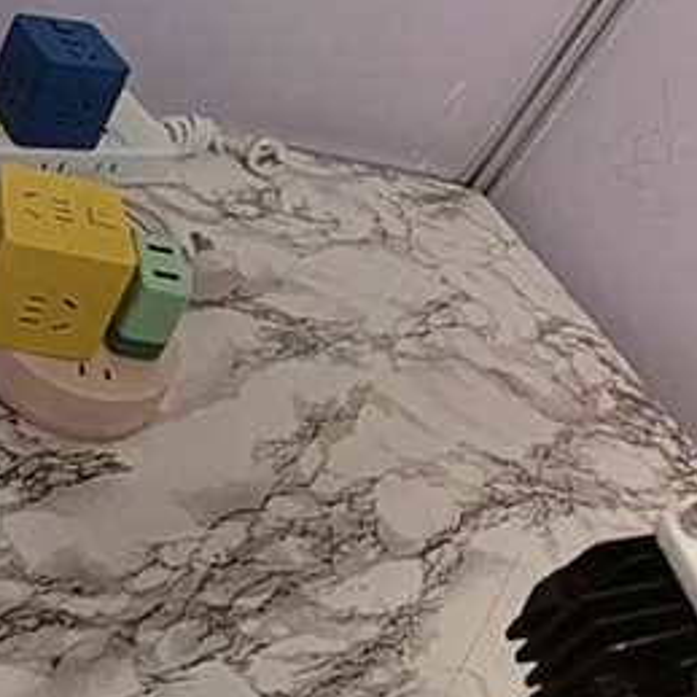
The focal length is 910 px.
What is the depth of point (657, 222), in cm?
84.4
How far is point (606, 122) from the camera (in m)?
0.89
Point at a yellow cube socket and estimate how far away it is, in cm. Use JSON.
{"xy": [52, 248], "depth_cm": 36.3}
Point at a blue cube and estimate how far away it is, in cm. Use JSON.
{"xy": [60, 76], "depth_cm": 49.9}
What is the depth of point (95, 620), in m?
0.34
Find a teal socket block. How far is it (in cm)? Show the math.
Pixel: (160, 289)
Edge pixels: (138, 357), (169, 243)
Size in the image = √((169 - 138)² + (357 - 243)²) = 118 px
Real size ≈ 5.6 cm
Depth = focal length × real size / size in the image = 910 × 5.6 / 118 = 43.2 cm
